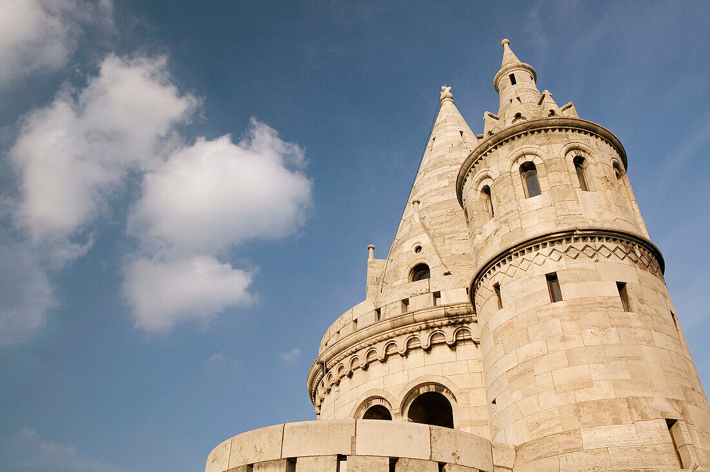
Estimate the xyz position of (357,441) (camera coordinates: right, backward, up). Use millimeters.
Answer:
(38, -9633, -3461)

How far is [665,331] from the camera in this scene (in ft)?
37.3

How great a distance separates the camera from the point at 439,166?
885 inches

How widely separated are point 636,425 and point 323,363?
1050cm

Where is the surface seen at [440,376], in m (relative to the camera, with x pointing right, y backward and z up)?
(2.23, -14.95, -3.67)

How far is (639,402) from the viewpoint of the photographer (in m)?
10.0

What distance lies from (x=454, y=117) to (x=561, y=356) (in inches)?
669

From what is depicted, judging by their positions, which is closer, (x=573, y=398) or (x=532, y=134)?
(x=573, y=398)

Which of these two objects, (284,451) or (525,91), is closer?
(284,451)

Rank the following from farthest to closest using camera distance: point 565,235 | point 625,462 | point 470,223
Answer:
point 470,223 → point 565,235 → point 625,462

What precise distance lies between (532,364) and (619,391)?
1562 mm

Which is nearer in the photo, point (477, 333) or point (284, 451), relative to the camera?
point (284, 451)

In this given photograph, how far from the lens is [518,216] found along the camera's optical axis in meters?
12.9

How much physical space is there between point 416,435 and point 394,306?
23.0ft

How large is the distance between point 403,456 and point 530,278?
4.67 meters

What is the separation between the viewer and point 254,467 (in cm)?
988

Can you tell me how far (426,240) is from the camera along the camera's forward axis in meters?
19.2

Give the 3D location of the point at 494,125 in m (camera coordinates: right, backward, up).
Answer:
(3.86, -15.80, 3.06)

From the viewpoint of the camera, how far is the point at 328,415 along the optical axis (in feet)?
56.6

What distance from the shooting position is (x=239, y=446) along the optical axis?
33.6 ft

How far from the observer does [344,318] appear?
1823cm

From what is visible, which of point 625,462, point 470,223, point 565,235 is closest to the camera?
point 625,462

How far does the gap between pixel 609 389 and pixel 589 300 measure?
5.95 ft
